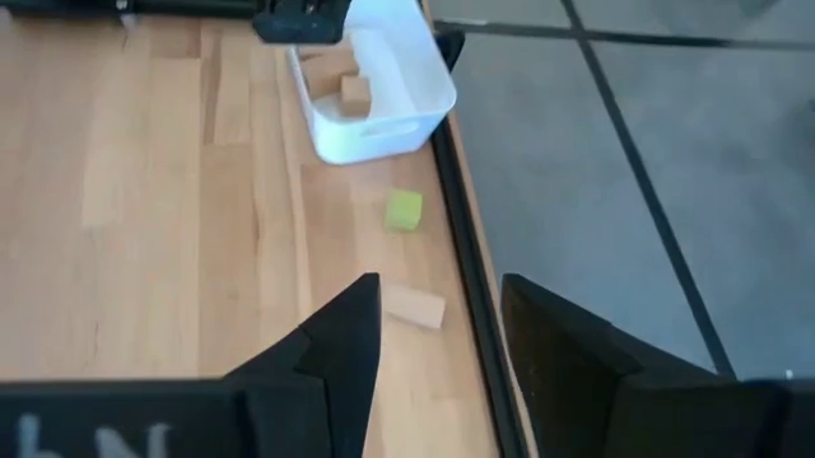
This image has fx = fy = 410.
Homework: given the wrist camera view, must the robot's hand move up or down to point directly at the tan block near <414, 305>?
Down
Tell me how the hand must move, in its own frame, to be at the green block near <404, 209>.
Left: 0.013 meters / down: 0.069 meters / forward: 0.287 meters
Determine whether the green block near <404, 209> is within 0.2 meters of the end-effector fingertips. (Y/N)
N
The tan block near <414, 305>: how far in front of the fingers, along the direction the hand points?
~0.240 meters
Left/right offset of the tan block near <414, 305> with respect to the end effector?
Left: 0.004 meters
